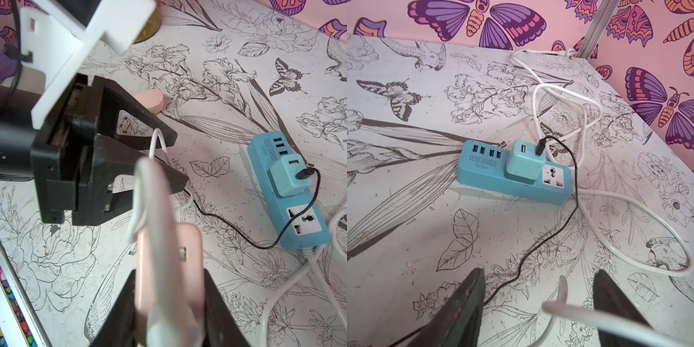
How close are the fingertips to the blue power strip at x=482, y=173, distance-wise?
16.9 centimeters

